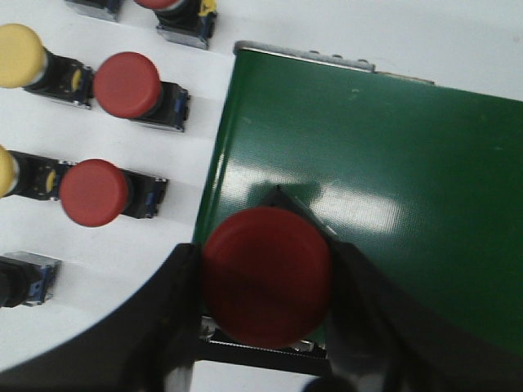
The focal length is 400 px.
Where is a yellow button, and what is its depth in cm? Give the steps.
Location: (22, 52)
Edge pixels: (22, 25), (22, 86)
Span in the image = 86 - 25 = 61 px
Real span ≈ 3.5 cm
Distance = focal length · real span / span in the image = 400 · 3.5 / 61 = 23.0 cm
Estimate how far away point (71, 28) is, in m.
0.311
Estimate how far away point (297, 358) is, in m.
0.233
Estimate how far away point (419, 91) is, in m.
0.218
